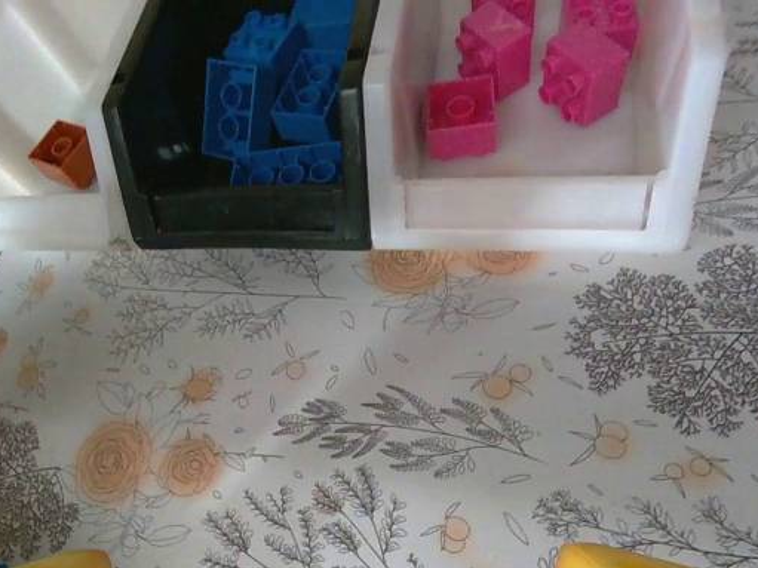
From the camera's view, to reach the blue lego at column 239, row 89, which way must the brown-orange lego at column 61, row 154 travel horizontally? right
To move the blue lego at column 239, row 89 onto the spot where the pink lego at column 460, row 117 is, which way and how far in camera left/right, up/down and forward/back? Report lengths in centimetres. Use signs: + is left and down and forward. [-10.8, +2.9, -3.3]
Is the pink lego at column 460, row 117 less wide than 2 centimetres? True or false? False.
